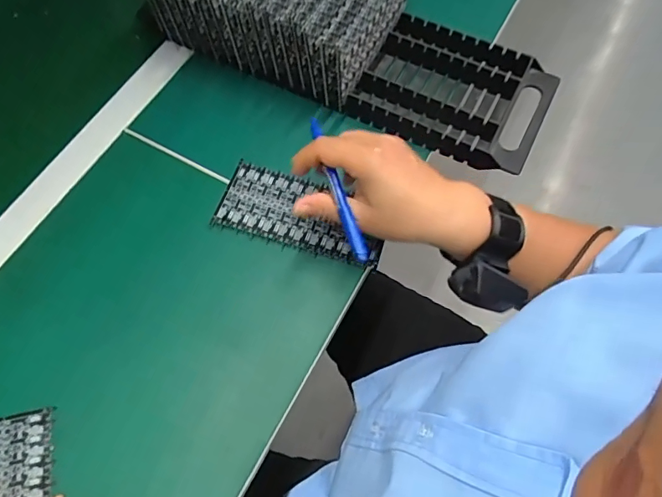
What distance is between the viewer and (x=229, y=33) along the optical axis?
1.554 feet

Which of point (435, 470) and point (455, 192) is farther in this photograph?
point (455, 192)

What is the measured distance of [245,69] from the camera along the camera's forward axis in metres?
0.509

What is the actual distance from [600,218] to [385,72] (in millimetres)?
2040

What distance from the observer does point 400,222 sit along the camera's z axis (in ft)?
1.246

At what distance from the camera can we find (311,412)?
1.085 metres

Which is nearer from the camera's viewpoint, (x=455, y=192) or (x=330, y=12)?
(x=455, y=192)

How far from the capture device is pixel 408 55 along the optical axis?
52.5cm

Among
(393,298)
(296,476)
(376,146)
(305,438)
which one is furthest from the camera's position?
(305,438)

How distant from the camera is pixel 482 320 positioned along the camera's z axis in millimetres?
708

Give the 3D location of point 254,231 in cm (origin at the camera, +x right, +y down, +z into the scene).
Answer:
(-7.4, -1.6, 44.8)

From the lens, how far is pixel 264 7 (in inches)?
17.09

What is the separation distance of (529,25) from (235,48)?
94.8 centimetres

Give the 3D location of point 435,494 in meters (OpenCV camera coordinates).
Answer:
(0.058, 0.136, 0.263)

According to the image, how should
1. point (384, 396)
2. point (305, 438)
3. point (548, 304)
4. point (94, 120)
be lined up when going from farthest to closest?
point (305, 438), point (94, 120), point (384, 396), point (548, 304)

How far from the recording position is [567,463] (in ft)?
0.732

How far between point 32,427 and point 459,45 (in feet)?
1.821

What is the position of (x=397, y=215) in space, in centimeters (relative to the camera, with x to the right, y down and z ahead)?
(5.3, -2.6, 37.7)

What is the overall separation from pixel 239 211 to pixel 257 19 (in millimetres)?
183

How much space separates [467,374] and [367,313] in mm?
413

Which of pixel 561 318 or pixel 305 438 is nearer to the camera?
pixel 561 318

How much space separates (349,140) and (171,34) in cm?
29.5

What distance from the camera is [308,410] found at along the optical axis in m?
1.085
